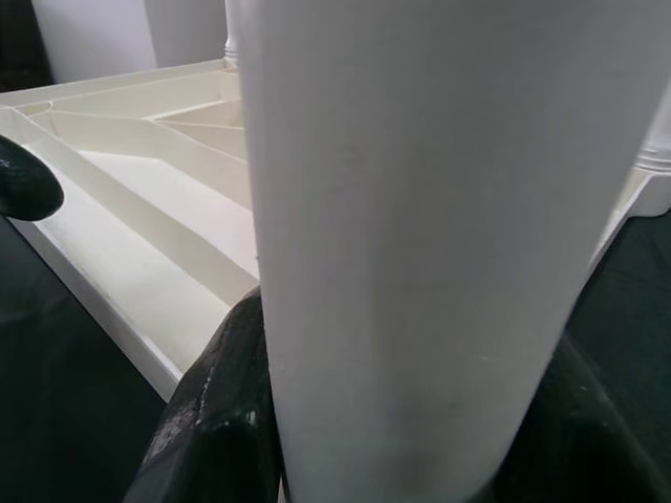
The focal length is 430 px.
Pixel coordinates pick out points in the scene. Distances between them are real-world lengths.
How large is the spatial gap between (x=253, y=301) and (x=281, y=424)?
0.022 meters

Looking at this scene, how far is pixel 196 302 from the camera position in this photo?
203mm

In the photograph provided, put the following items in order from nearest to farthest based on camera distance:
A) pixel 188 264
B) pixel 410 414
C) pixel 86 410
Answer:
pixel 410 414 < pixel 86 410 < pixel 188 264

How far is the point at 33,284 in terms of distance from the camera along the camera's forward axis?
21.7cm

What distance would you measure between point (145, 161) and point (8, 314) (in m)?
0.157

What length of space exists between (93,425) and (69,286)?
8.9 centimetres

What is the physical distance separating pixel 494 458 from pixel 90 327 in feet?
0.631

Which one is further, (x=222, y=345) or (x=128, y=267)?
(x=128, y=267)

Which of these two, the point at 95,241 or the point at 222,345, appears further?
the point at 95,241

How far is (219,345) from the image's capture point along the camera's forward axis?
0.216 feet

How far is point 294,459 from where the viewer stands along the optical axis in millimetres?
61

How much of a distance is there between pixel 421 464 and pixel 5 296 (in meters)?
0.232

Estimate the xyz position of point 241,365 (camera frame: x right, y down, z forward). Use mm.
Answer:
(-13, 17, 61)

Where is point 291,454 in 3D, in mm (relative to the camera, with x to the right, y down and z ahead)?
(-6, 30, 61)

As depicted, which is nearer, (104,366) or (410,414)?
(410,414)

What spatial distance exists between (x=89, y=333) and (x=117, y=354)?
0.83 inches

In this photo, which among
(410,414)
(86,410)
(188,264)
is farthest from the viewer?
(188,264)

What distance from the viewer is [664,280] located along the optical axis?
237mm

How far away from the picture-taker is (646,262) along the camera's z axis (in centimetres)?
25.0

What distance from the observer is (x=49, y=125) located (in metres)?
0.322

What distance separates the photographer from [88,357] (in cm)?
18.0

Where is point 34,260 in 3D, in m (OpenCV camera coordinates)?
(-0.165, 0.009, 0.232)

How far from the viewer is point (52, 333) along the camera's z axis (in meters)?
0.191
